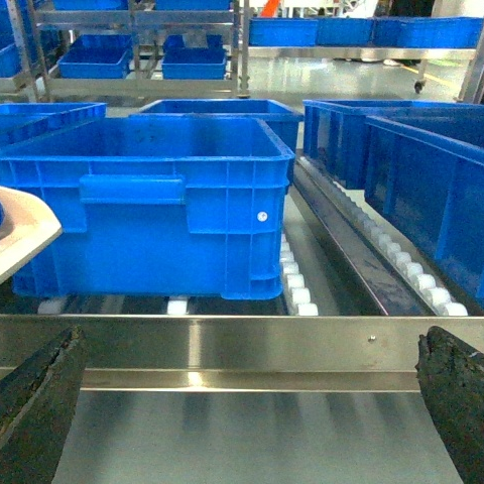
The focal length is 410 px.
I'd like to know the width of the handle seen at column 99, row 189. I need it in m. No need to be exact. approximately 0.03 m
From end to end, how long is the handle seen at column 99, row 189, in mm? approximately 102 mm
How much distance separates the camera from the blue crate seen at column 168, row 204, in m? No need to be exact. approximately 0.39 m
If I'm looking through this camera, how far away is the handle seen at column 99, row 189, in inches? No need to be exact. approximately 15 in
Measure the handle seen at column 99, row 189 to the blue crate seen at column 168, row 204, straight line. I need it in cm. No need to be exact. approximately 7 cm
